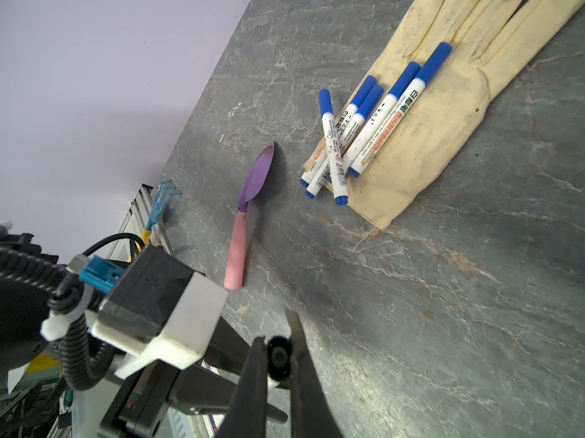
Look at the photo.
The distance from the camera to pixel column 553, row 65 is 0.205 metres.
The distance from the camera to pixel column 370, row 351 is 0.239 metres.
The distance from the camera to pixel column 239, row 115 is 0.442 metres.
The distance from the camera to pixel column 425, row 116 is 0.243 metres.
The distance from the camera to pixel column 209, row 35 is 0.523 metres.
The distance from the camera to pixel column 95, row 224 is 0.626 metres.
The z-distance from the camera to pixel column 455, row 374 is 0.203 metres.
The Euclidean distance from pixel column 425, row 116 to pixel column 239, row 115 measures 0.313 metres.
